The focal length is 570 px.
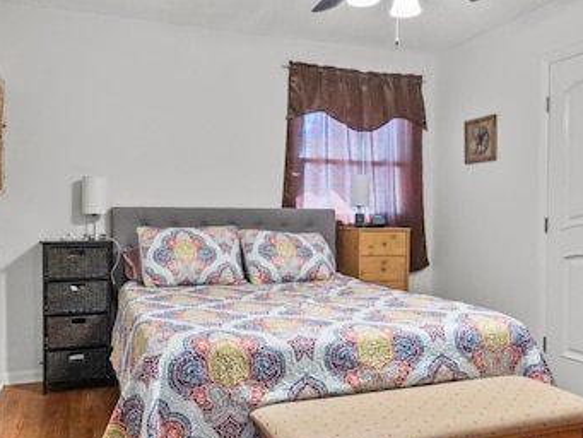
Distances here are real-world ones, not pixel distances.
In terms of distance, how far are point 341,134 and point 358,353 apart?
275 cm

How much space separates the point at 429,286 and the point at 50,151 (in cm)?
317

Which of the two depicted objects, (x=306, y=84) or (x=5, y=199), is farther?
(x=306, y=84)

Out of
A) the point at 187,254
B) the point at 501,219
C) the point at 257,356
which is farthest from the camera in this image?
the point at 501,219

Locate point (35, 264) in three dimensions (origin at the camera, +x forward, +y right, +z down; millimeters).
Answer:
(3842, -1725, 306)

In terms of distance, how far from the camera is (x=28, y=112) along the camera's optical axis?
3818 millimetres

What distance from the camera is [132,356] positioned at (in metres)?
2.21

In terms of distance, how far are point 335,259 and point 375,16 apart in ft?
5.93

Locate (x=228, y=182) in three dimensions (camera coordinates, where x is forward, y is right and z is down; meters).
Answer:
(4.28, -0.47, -0.28)

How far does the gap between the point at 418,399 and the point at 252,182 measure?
2705mm

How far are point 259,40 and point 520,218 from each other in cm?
232

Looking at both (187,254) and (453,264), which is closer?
(187,254)

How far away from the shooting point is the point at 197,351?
6.19 feet

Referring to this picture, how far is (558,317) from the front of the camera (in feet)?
11.9

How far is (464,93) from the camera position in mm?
4528

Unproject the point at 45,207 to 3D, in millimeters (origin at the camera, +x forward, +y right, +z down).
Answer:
(3849, -1658, -74)

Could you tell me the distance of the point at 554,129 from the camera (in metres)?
3.67

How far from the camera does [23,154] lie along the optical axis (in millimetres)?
3807

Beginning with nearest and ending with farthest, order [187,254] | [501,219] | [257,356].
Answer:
[257,356] → [187,254] → [501,219]

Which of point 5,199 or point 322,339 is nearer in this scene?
point 322,339

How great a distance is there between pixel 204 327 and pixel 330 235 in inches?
92.3

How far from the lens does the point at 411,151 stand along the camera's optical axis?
15.6 feet

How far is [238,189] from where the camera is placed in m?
4.31
